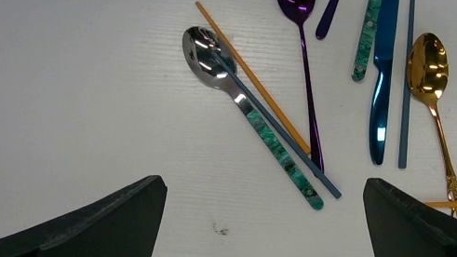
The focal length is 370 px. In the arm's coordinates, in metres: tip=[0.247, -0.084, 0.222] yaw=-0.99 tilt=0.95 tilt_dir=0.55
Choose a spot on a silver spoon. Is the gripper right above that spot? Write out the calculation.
Silver spoon: at (202, 48)
Going straight down, the gripper lands at: (263, 175)
Gap right in the image: about -0.057 m
Gap up in the image: about 0.116 m
Image right, in the arm's axes = (cos(yaw), sin(yaw)) = (cos(-0.99), sin(-0.99)) = (0.549, -0.836)
Image up, in the arm's axes = (-sin(yaw), cos(yaw)) = (0.836, 0.549)
Move = gap right * image right + gap up * image up = -0.057 * (0.549, -0.836) + 0.116 * (0.836, 0.549) = (0.066, 0.111) m
Target = tip + move = (0.247, -0.084) + (0.066, 0.111) = (0.313, 0.027) m
Length of the move = sqrt(0.066^2 + 0.111^2) = 0.129 m
Lined up (within 0.02 m)? 0.129 >= 0.02, so no
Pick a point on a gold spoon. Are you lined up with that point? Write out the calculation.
Gold spoon: at (427, 59)
Going straight down, the gripper lands at: (263, 175)
Gap right in the image: about 0.151 m
Gap up in the image: about 0.108 m
Image right, in the arm's axes = (cos(yaw), sin(yaw)) = (cos(-0.99), sin(-0.99)) = (0.549, -0.836)
Image up, in the arm's axes = (-sin(yaw), cos(yaw)) = (0.836, 0.549)
Move = gap right * image right + gap up * image up = 0.151 * (0.549, -0.836) + 0.108 * (0.836, 0.549) = (0.173, -0.067) m
Target = tip + move = (0.247, -0.084) + (0.173, -0.067) = (0.420, -0.151) m
Length of the move = sqrt(0.173^2 + (-0.067)^2) = 0.186 m
Lined up (within 0.02 m)? 0.186 >= 0.02, so no
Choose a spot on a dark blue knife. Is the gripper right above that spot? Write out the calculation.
Dark blue knife: at (388, 11)
Going straight down, the gripper lands at: (263, 175)
Gap right in the image: about 0.123 m
Gap up in the image: about 0.162 m
Image right, in the arm's axes = (cos(yaw), sin(yaw)) = (cos(-0.99), sin(-0.99)) = (0.549, -0.836)
Image up, in the arm's axes = (-sin(yaw), cos(yaw)) = (0.836, 0.549)
Move = gap right * image right + gap up * image up = 0.123 * (0.549, -0.836) + 0.162 * (0.836, 0.549) = (0.203, -0.014) m
Target = tip + move = (0.247, -0.084) + (0.203, -0.014) = (0.450, -0.098) m
Length of the move = sqrt(0.203^2 + (-0.014)^2) = 0.203 m
Lined up (within 0.02 m)? 0.203 >= 0.02, so no
